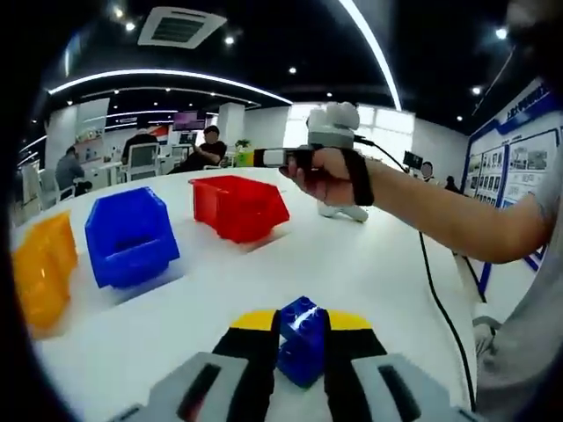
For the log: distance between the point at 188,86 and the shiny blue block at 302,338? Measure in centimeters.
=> Just about 526.1 cm.
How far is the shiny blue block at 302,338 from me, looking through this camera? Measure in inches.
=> 3.9 in or so.
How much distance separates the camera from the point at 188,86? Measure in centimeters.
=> About 300.1 cm.
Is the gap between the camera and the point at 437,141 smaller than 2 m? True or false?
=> False
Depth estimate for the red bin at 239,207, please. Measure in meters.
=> About 0.262 m.
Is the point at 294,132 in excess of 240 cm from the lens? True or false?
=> True
